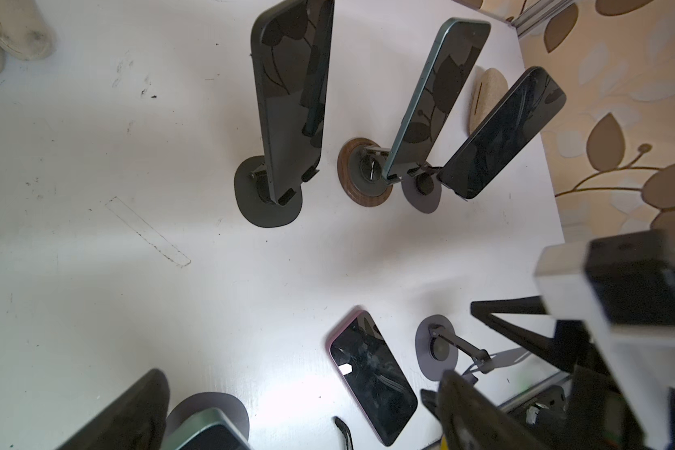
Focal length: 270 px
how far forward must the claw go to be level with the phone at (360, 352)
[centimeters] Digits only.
16.6

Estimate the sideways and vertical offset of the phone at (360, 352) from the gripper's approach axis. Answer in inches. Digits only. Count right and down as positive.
2.7, 7.1

